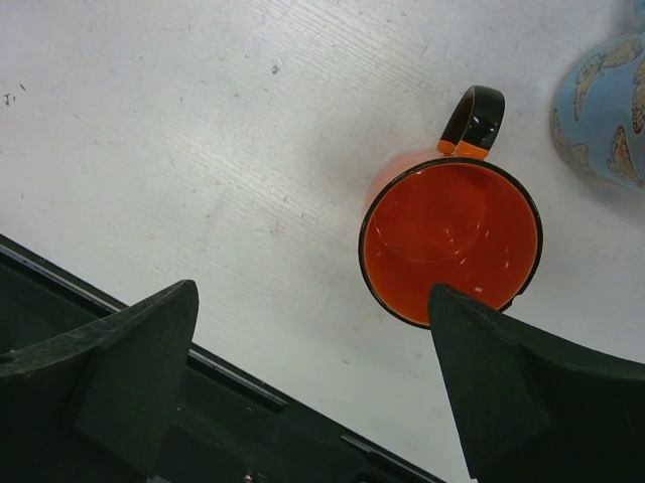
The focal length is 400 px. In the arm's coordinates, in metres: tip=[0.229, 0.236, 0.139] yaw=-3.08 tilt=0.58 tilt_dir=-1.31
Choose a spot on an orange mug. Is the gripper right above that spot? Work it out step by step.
Orange mug: at (448, 218)
Where the gripper would land: (340, 210)
Gap right in the picture ≈ 0.073 m
Gap up in the picture ≈ -0.001 m
Picture right, in the arm's axes = (cos(yaw), sin(yaw)) = (cos(-3.08), sin(-3.08)) = (-0.998, -0.062)
Picture up, in the arm's axes = (-sin(yaw), cos(yaw)) = (0.062, -0.998)
Move = gap right * picture right + gap up * picture up = 0.073 * (-0.998, -0.062) + (-0.001) * (0.062, -0.998) = (-0.073, -0.004) m
New position = tip + move = (0.229, 0.236) + (-0.073, -0.004) = (0.156, 0.232) m
Distance to move = sqrt((-0.073)^2 + (-0.004)^2) = 0.073 m
Lined up (within 0.02 m)? 0.073 >= 0.02, so no
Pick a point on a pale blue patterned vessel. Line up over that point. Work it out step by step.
Pale blue patterned vessel: at (599, 113)
Where the gripper would land: (340, 210)
Gap right in the picture ≈ 0.127 m
Gap up in the picture ≈ 0.066 m
Picture right, in the arm's axes = (cos(yaw), sin(yaw)) = (cos(-3.08), sin(-3.08)) = (-0.998, -0.062)
Picture up, in the arm's axes = (-sin(yaw), cos(yaw)) = (0.062, -0.998)
Move = gap right * picture right + gap up * picture up = 0.127 * (-0.998, -0.062) + 0.066 * (0.062, -0.998) = (-0.123, -0.074) m
New position = tip + move = (0.229, 0.236) + (-0.123, -0.074) = (0.106, 0.162) m
Distance to move = sqrt((-0.123)^2 + (-0.074)^2) = 0.144 m
Lined up already (within 0.02 m)? 0.144 >= 0.02, so no
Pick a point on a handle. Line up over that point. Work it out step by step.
Handle: at (471, 131)
Where the gripper would land: (340, 210)
Gap right in the picture ≈ 0.065 m
Gap up in the picture ≈ 0.057 m
Picture right, in the arm's axes = (cos(yaw), sin(yaw)) = (cos(-3.08), sin(-3.08)) = (-0.998, -0.062)
Picture up, in the arm's axes = (-sin(yaw), cos(yaw)) = (0.062, -0.998)
Move = gap right * picture right + gap up * picture up = 0.065 * (-0.998, -0.062) + 0.057 * (0.062, -0.998) = (-0.061, -0.061) m
New position = tip + move = (0.229, 0.236) + (-0.061, -0.061) = (0.168, 0.175) m
Distance to move = sqrt((-0.061)^2 + (-0.061)^2) = 0.086 m
Lined up already (within 0.02 m)? 0.086 >= 0.02, so no
